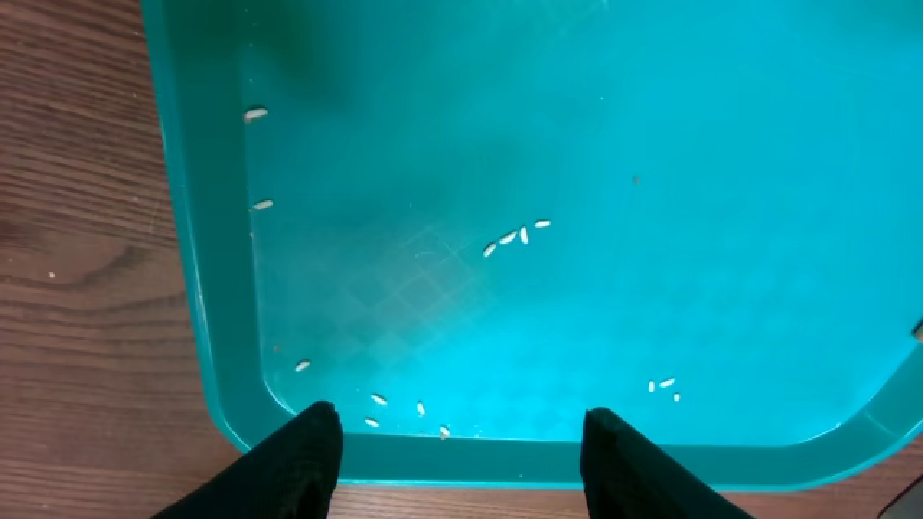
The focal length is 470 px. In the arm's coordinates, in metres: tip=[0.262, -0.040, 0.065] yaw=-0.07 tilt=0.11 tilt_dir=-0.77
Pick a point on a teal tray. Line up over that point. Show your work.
Teal tray: pixel (697, 129)
Where the gripper would land: (443, 254)
Offset right in the picture ≈ 0.076 m
Offset up in the picture ≈ 0.042 m
Picture right, in the arm's axes = (cos(yaw), sin(yaw)) = (cos(-0.07), sin(-0.07)) = (0.998, -0.070)
Picture up, in the arm's axes = (-sin(yaw), cos(yaw)) = (0.070, 0.998)
Move = offset right * picture right + offset up * picture up = 0.076 * (0.998, -0.070) + 0.042 * (0.070, 0.998) = (0.079, 0.037) m
Goal = tip + move = (0.262, -0.040) + (0.079, 0.037) = (0.341, -0.003) m
Distance to move = sqrt(0.079^2 + 0.037^2) = 0.087 m
Lined up to begin with (within 0.02 m)? 0.087 >= 0.02, so no
